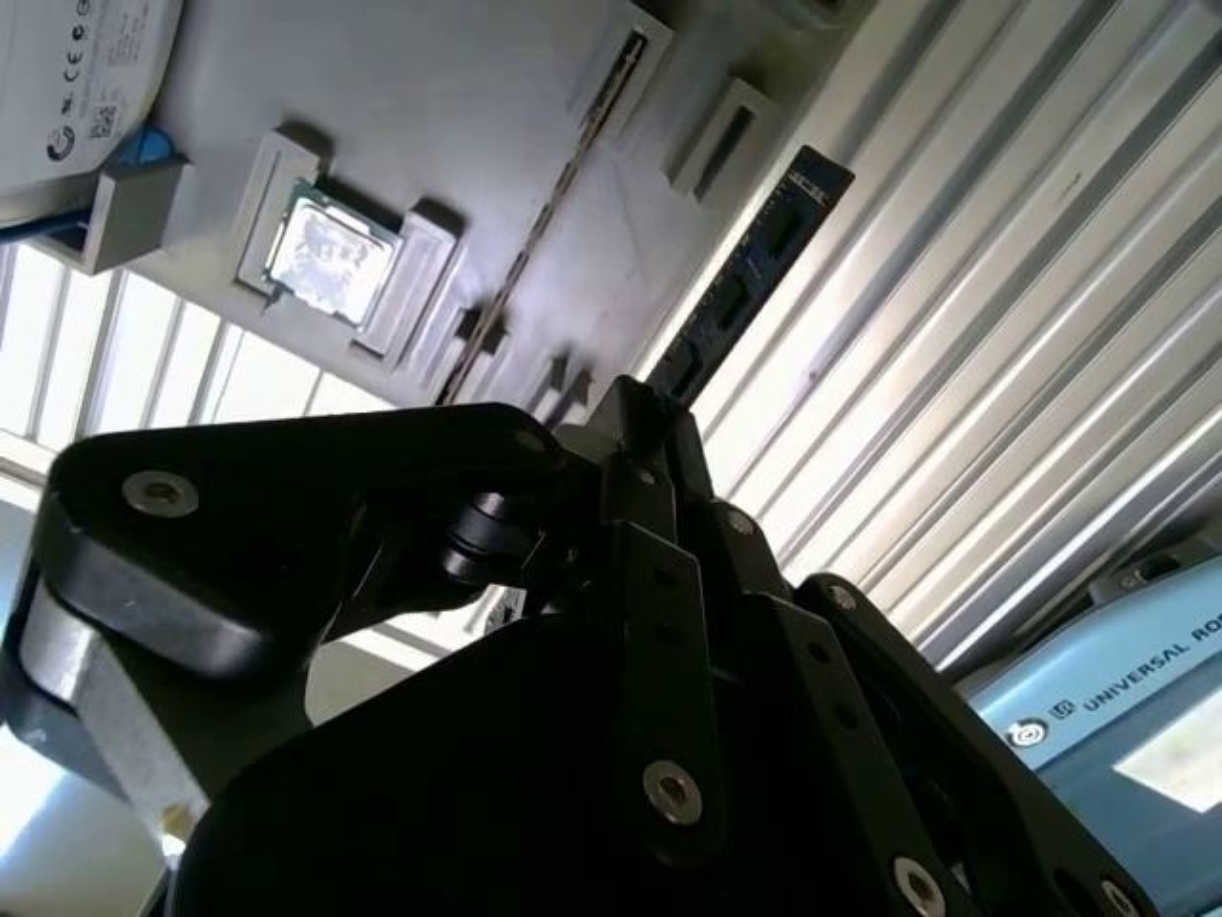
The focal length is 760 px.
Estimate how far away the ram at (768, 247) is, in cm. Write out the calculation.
Real size ≈ 5.2 cm
Opposite edges: (664, 395), (830, 161)
Apparent size = √((830 - 664)² + (395 - 161)²) = 287 px
Depth = focal length · real size / apparent size = 760 · 5.2 / 287 = 13.8 cm
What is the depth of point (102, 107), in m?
0.20
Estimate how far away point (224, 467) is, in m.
0.08
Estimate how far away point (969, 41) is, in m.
0.23
